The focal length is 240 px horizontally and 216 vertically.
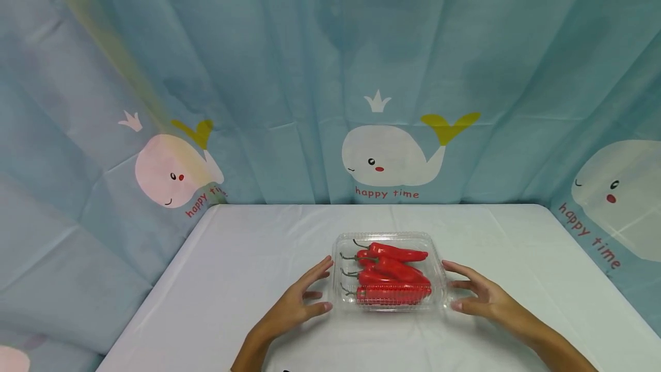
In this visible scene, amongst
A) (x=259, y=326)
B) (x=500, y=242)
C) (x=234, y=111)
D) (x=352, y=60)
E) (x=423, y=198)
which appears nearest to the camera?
(x=259, y=326)

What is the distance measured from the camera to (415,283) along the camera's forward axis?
0.474 meters

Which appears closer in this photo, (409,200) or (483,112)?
(483,112)

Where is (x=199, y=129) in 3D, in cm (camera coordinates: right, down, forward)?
(-32.0, -14.6, 55.9)

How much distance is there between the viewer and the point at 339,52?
447mm

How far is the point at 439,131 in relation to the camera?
1.730 ft

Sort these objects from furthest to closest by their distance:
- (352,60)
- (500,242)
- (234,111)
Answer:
(500,242), (234,111), (352,60)

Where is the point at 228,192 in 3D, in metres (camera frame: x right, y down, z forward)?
(-0.335, 0.023, 0.740)

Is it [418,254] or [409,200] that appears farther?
[409,200]

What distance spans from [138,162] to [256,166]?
25.4 cm

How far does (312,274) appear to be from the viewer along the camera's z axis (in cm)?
45.9

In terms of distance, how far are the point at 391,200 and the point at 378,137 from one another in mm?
239

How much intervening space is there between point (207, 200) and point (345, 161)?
46.7 centimetres

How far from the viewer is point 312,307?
41.7 centimetres

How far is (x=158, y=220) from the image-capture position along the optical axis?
0.594 m

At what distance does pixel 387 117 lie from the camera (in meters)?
0.525

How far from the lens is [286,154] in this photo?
0.620 m

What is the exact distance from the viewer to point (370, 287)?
0.455 m

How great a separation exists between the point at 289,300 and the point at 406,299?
0.731ft

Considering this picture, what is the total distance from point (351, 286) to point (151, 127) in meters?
0.627

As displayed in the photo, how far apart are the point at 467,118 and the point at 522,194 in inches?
14.42

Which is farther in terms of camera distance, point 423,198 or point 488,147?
point 423,198

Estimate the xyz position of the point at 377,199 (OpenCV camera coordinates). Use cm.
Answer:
(12.2, 4.3, 71.8)
